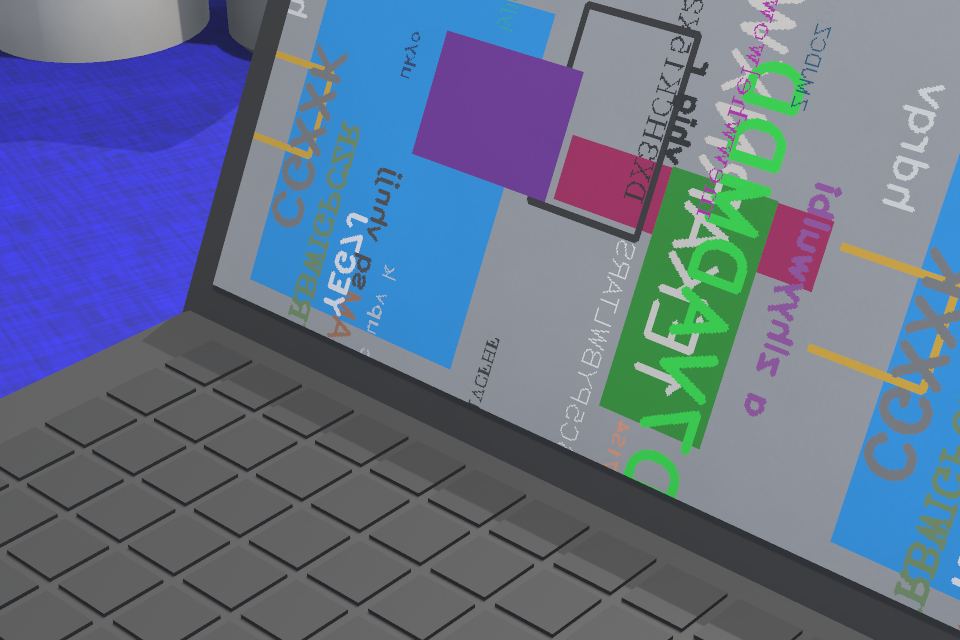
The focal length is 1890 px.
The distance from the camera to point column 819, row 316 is 15.7 in.
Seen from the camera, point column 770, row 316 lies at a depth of 16.0 in.
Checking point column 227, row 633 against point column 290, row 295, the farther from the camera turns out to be point column 290, row 295.
